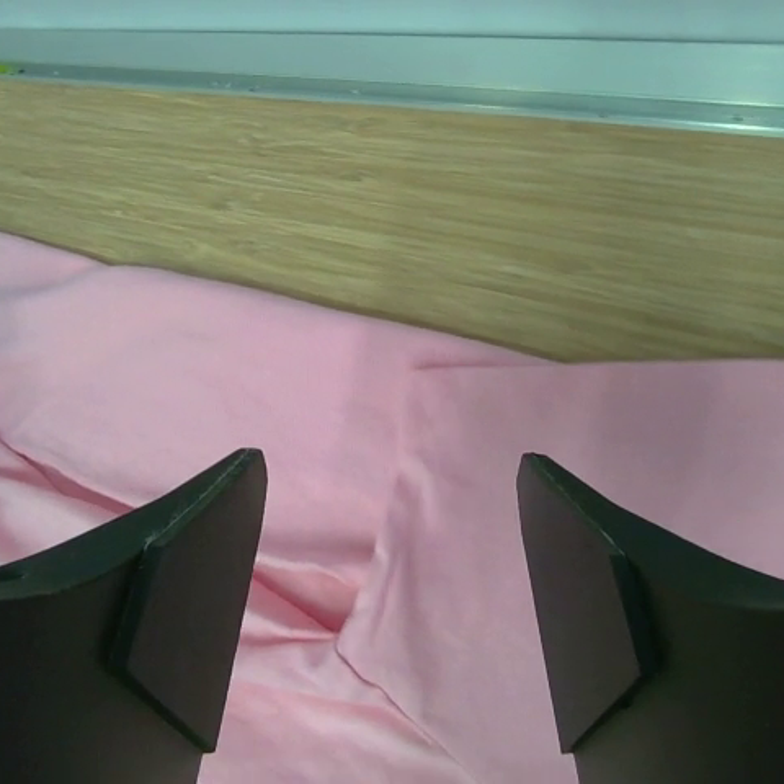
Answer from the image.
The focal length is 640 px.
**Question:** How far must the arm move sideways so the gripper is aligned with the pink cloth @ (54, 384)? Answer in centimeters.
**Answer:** left 18 cm

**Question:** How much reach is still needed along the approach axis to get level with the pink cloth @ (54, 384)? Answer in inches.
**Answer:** approximately 5 in

